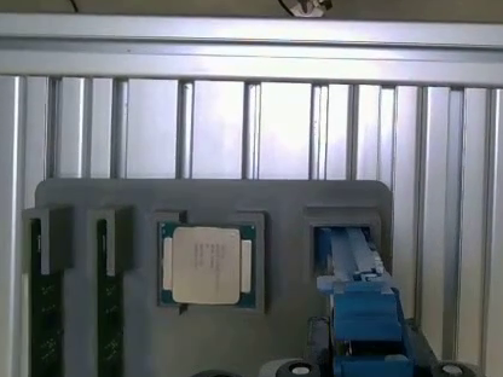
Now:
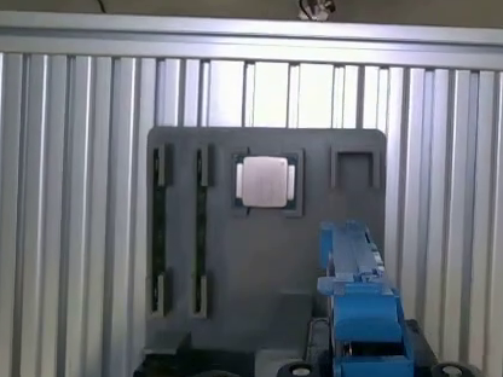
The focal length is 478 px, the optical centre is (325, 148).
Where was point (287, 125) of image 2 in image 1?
[244, 174]
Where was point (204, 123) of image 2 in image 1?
[122, 174]
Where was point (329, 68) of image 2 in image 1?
[306, 88]
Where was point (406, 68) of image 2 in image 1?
[422, 86]
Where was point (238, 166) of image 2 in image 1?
[166, 241]
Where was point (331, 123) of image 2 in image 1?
[311, 170]
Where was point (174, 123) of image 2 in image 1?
[77, 174]
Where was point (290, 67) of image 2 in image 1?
[248, 87]
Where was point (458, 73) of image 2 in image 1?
[500, 93]
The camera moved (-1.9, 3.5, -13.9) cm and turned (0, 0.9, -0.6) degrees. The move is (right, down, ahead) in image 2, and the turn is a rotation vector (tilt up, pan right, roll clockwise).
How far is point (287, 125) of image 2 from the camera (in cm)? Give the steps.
Same point in image 1: (244, 174)
Lens distortion: small
Corrected for the turn = (244, 174) rotated by (0, -0.9, 0.6) degrees = (236, 173)
Disparity in x = 236 − 287 = -51 px
Pixels from centre = 236 − 325 = -89 px
Depth = (focal length × move right − pixels from centre × move ahead) / disparity = (478 × (-1.9) − (-89) × (-13.9)) / (-51) = (-908.2 − 1237.1) / (-51) = -2145.3 / (-51) = 42.1 cm
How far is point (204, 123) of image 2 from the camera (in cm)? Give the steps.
Same point in image 1: (122, 174)
Lens distortion: small
Corrected for the turn = (122, 174) rotated by (0, -0.9, 0.6) degrees = (113, 172)
Disparity in x = 113 − 204 = -91 px
Pixels from centre = 113 − 325 = -212 px
Depth = (focal length × move right − pixels from centre × move ahead) / disparity = (478 × (-1.9) − (-212) × (-13.9)) / (-91) = (-908.2 − 2946.8) / (-91) = -3855 / (-91) = 42.4 cm
